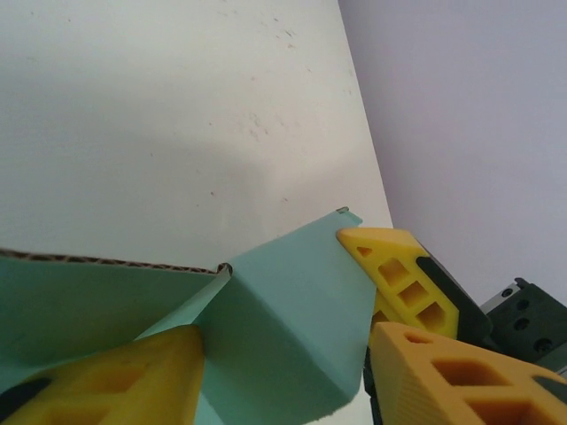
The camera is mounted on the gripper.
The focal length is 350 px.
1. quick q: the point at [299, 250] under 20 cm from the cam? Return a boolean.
True
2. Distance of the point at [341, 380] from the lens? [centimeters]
Around 7.9 cm.
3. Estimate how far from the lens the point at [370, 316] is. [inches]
Around 4.4 in.
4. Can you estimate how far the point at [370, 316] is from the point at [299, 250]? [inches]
Around 1.2 in.
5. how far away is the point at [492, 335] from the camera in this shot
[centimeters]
Around 14.2 cm.
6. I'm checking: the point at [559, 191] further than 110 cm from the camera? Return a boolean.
False
